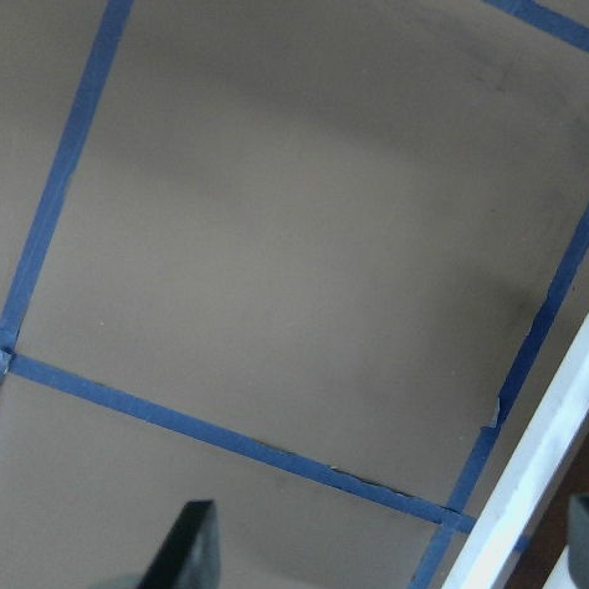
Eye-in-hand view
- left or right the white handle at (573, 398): right
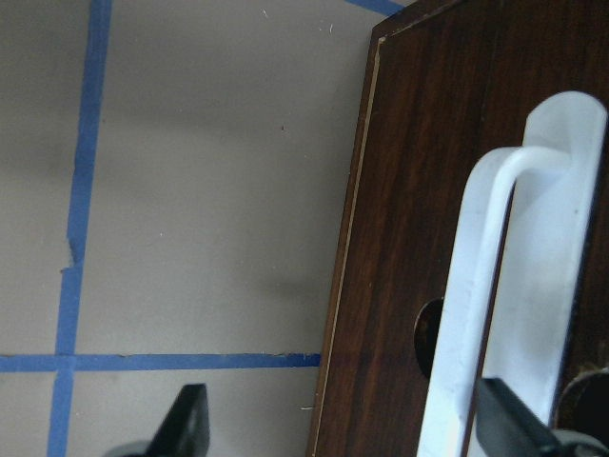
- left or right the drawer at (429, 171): right
